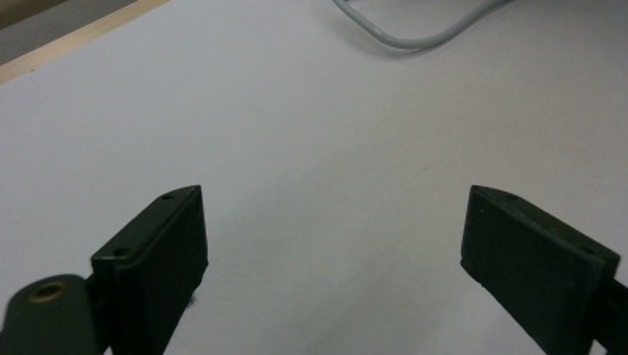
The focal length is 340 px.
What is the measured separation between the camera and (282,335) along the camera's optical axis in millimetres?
163

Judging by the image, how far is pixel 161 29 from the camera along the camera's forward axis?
13.99 inches

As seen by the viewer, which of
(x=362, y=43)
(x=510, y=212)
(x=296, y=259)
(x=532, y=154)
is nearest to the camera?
(x=510, y=212)

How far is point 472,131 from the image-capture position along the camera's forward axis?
0.22 metres

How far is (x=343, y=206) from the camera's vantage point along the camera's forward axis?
20.1 centimetres

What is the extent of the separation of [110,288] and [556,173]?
0.734 feet

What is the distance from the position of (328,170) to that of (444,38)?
0.16 m

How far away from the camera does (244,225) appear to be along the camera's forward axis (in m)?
0.20

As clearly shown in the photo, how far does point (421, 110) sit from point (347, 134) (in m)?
0.06

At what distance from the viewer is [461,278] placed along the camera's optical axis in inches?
6.62

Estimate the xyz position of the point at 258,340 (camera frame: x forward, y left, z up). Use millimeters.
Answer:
(163, 27, -78)

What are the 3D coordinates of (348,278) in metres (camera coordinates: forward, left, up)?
(0.175, -0.018, -0.052)

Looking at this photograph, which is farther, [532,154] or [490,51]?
[490,51]

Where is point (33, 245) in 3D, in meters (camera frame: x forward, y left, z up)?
(0.209, 0.176, -0.043)

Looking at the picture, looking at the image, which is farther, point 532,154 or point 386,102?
point 386,102

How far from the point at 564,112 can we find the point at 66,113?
1.241 feet

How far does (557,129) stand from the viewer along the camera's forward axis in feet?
0.71

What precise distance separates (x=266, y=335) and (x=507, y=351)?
108 mm

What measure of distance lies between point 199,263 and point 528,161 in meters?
0.20

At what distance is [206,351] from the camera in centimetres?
16.2

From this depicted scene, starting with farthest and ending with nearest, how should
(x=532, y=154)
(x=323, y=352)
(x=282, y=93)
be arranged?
(x=282, y=93) → (x=532, y=154) → (x=323, y=352)

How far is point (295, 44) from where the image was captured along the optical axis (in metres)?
0.31
